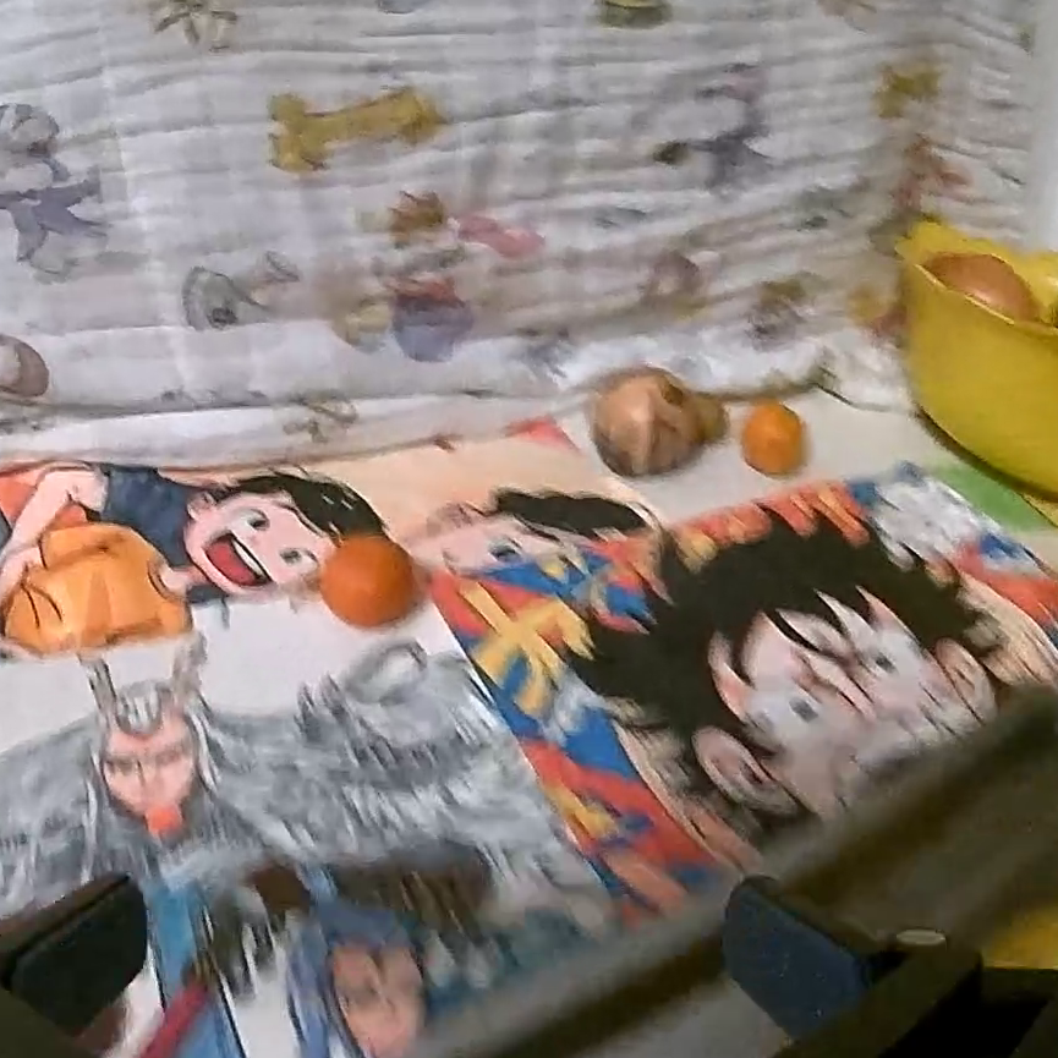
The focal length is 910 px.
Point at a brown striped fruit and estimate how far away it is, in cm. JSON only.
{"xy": [648, 421], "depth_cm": 38.1}
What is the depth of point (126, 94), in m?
0.266
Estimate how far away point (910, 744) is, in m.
0.279
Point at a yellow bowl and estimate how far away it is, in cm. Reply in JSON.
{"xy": [1039, 401], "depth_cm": 35.5}
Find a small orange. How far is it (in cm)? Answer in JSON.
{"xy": [369, 580], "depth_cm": 30.9}
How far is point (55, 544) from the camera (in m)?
0.332
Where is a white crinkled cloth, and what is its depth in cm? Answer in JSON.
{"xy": [181, 120], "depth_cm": 27.9}
